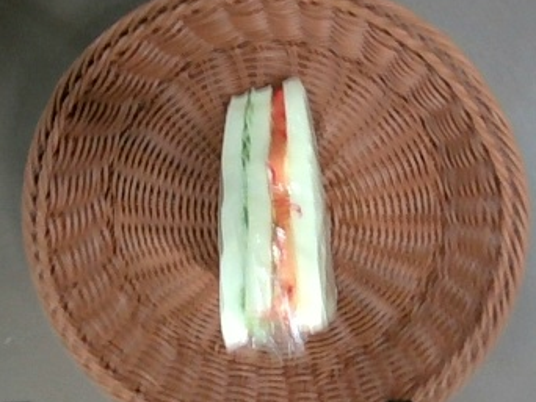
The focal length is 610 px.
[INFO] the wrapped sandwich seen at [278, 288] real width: 0.055m
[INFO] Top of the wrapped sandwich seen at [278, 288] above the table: 0.128m
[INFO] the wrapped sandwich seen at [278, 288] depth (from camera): 0.286m
